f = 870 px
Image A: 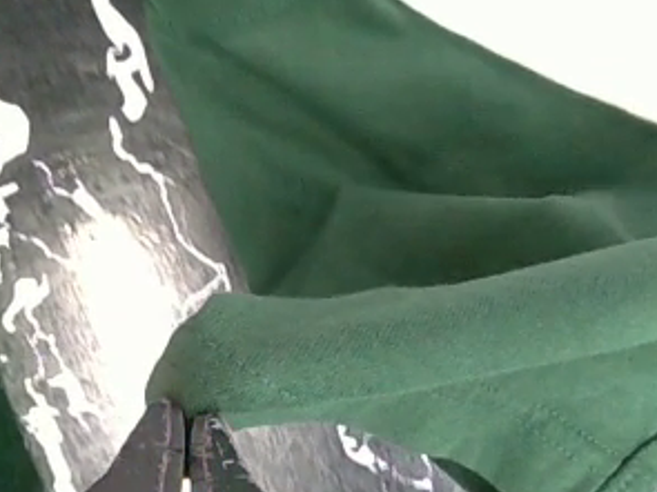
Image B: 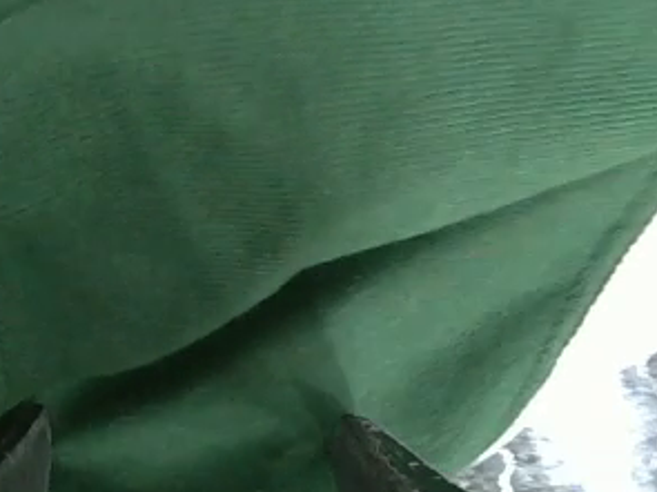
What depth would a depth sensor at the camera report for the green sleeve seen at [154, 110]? Around 103 millimetres.
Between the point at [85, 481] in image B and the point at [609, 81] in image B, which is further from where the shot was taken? The point at [85, 481] in image B lies farther out.
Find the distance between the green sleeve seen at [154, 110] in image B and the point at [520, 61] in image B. About 44 millimetres apart.
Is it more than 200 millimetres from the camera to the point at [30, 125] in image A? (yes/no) yes
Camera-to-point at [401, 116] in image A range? Somewhere near 299 millimetres.
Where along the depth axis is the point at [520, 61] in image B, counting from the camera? Depth: 109 millimetres.
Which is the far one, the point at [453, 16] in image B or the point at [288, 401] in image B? The point at [288, 401] in image B is the more distant one.
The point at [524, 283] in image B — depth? About 141 millimetres.
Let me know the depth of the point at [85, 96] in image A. Maybe 291 millimetres.
